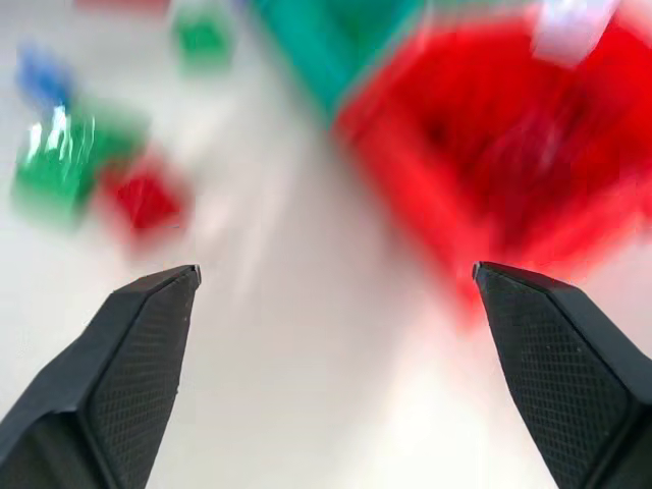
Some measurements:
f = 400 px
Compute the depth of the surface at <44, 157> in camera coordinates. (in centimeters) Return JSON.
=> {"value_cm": 18.9}
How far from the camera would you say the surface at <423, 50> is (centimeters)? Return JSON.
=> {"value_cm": 18.6}
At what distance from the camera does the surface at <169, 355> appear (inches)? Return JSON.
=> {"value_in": 3.2}
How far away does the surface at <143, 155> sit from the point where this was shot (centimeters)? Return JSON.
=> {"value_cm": 21.9}
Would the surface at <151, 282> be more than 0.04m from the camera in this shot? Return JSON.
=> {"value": true}
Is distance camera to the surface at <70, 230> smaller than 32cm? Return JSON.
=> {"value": true}
